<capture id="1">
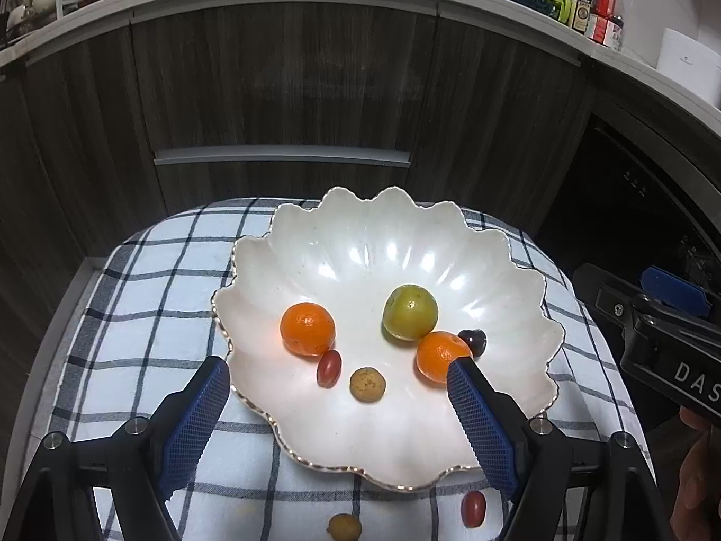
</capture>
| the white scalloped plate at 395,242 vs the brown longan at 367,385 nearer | the brown longan |
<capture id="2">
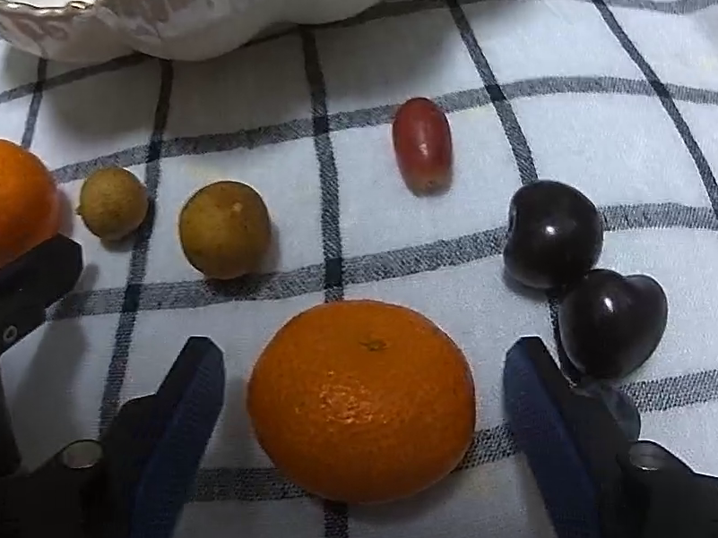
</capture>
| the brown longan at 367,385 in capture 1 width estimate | 1.1 in |
